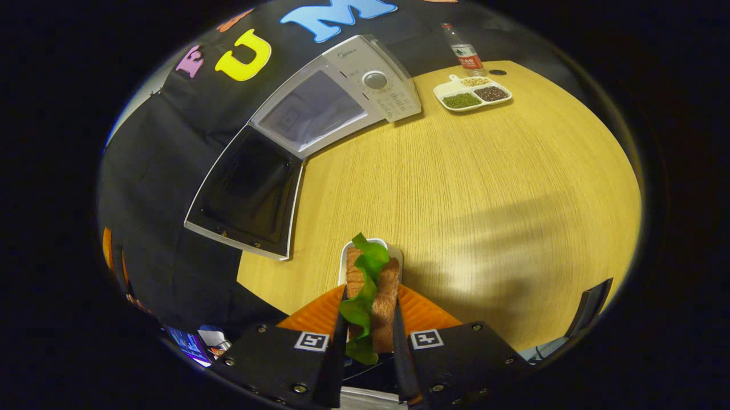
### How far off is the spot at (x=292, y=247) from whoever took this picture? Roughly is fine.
0.38m

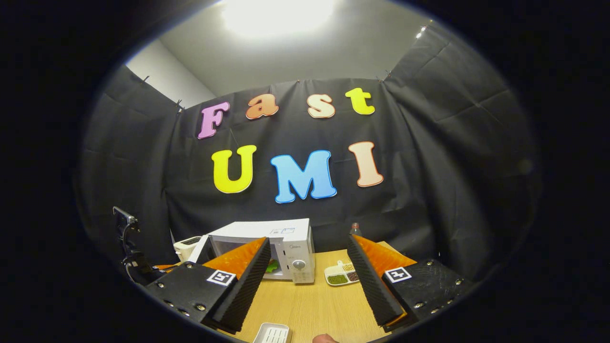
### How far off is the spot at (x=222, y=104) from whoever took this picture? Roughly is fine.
0.94m

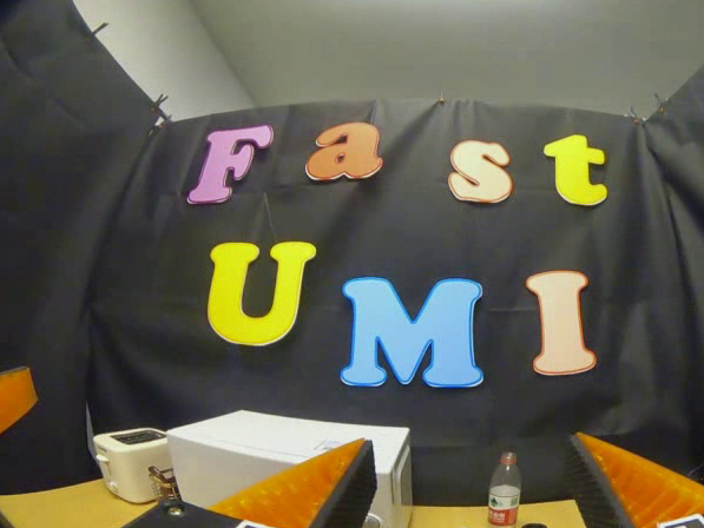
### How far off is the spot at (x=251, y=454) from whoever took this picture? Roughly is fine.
0.53m

